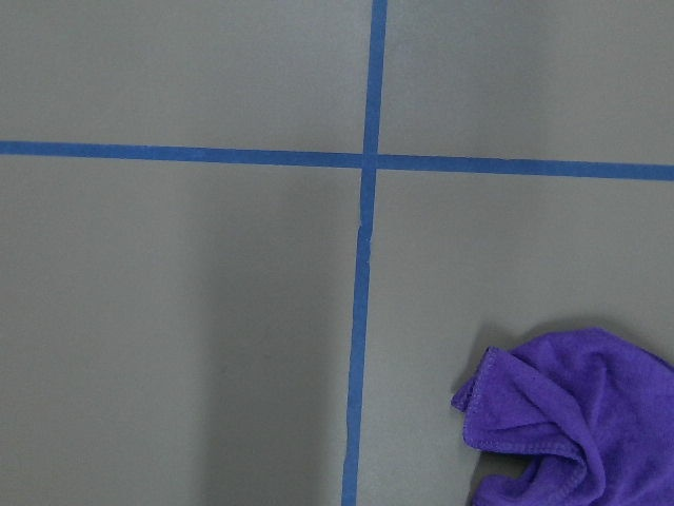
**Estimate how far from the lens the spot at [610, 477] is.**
31.2 centimetres

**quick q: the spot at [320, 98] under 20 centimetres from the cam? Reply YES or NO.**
NO

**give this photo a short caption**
crumpled purple cloth on a blue-lined grey surface

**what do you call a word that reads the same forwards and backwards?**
it's called a palindrome.

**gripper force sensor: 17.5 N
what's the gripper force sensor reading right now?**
17.5 N

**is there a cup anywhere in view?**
no, there isn't one

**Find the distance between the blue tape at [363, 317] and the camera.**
33.2 centimetres

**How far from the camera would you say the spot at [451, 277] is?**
32.7 centimetres

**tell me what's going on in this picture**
a plain grey surface is marked with blue lines that cross each other. a crumpled purple cloth lies in the bottom right corner, partly cut off by the edge of the photo. the rest of the surface is empty.

